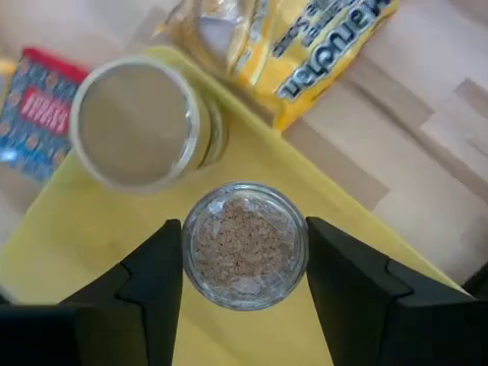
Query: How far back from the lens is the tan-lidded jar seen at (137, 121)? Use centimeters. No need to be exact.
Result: 14cm
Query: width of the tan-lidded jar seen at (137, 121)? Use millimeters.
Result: 58mm
